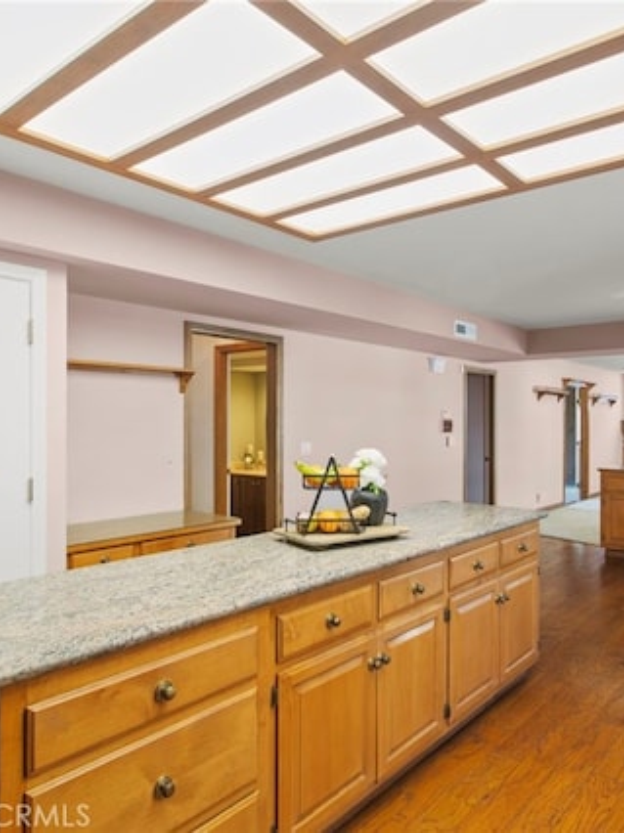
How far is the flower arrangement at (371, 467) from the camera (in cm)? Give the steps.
Edge pixels: (372, 447), (372, 492)
Physical size ≈ 18.7 cm
Apparent size = 492 − 447 = 45 px
Focal length ≈ 620 px
Depth = focal length × physical size ÷ apparent size = 620 × 18.7 ÷ 45 = 257.6 cm
